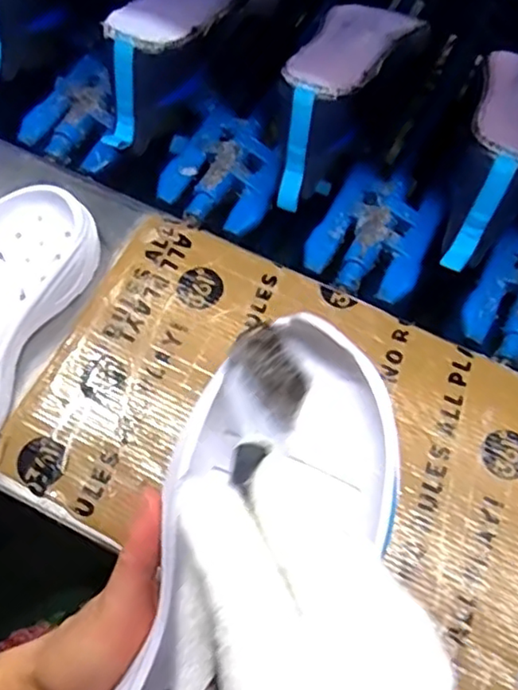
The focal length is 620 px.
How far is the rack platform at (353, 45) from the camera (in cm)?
50.5
